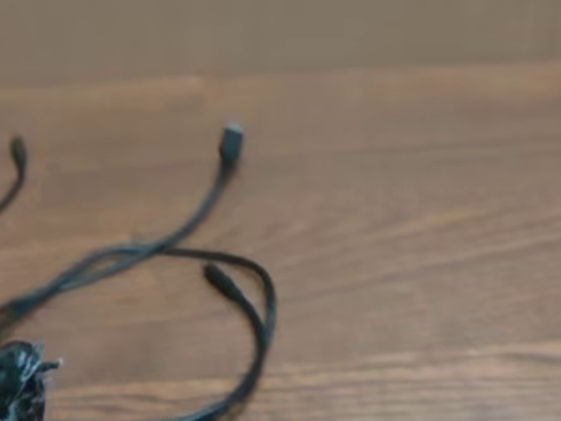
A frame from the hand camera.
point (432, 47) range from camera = 61.1 centimeters
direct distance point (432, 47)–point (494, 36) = 6.6 centimeters
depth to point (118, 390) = 32.2 centimeters
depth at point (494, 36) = 60.5 centimeters
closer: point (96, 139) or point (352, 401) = point (352, 401)
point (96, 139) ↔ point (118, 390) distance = 26.6 centimeters
